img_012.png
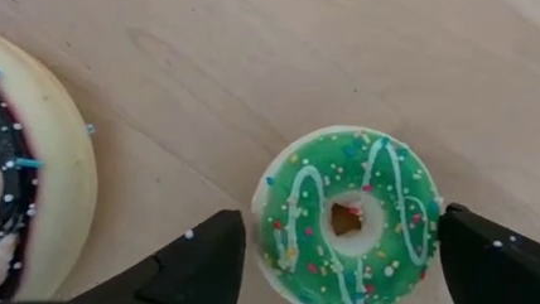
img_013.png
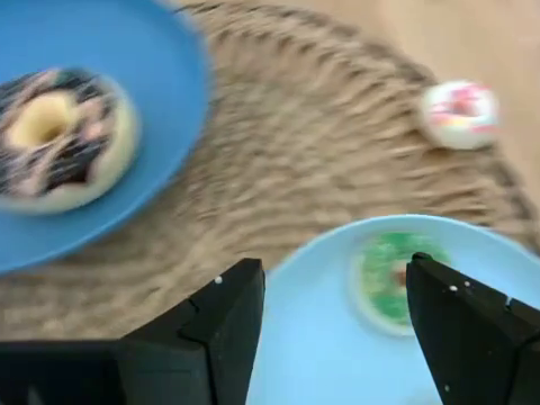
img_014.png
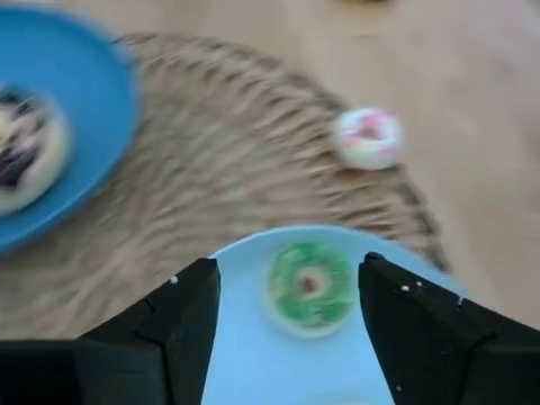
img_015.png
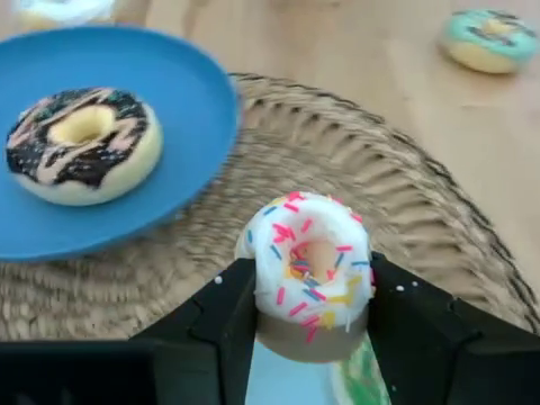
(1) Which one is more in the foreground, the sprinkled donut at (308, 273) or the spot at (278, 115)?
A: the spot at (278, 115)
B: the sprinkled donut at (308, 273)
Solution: B
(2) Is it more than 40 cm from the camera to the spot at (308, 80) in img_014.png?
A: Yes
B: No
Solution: B
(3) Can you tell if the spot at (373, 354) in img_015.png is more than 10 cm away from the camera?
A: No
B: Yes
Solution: B
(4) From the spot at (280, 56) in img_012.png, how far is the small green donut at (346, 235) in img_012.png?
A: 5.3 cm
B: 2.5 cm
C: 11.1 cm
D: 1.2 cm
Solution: A
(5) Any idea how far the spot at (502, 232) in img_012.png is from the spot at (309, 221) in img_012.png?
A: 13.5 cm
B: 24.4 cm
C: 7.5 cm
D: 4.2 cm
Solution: D
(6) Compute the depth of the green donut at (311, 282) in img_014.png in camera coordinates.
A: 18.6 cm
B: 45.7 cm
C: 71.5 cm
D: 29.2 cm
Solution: A
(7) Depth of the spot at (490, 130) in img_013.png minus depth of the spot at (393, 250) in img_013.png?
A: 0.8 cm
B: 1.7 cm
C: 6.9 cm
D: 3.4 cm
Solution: D
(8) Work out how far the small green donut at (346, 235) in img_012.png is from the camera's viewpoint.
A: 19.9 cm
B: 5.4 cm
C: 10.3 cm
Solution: C
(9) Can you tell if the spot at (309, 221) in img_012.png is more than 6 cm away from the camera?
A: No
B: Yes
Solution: B
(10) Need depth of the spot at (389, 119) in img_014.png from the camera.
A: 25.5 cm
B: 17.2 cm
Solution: A
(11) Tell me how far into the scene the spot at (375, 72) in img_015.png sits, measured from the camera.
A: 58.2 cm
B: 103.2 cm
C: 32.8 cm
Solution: C
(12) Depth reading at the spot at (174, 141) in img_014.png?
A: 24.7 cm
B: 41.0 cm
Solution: A
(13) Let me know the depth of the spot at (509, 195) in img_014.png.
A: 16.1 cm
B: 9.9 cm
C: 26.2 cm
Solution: C
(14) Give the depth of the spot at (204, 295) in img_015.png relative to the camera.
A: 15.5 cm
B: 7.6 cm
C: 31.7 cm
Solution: B
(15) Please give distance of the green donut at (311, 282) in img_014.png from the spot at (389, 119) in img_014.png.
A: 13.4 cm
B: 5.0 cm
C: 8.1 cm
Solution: A
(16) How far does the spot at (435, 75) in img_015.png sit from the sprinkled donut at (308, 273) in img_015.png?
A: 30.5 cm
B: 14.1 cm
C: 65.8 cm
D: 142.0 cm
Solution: A
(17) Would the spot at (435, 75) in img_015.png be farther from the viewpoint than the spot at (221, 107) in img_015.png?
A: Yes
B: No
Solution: A
